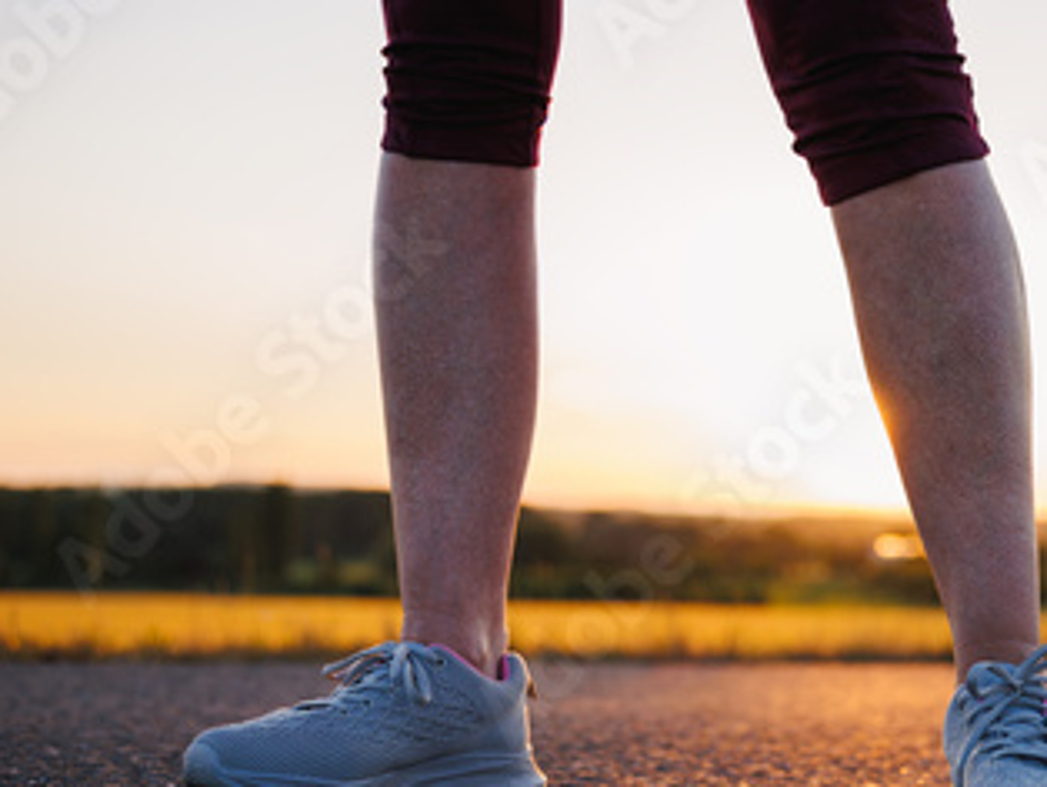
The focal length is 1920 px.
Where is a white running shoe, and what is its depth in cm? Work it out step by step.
Location: (381, 738)
Edge pixels: (185, 765), (528, 718)
Size in pixels = sqrt((528 - 185)**2 + (765 - 718)**2) = 346 px
Physical size ~ 24.4 cm
Depth = focal length * physical size / size in pixels = 1920 * 24.4 / 346 = 135.4 cm
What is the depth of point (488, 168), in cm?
142.6
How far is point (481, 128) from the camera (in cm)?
142.0
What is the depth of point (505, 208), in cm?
143.9
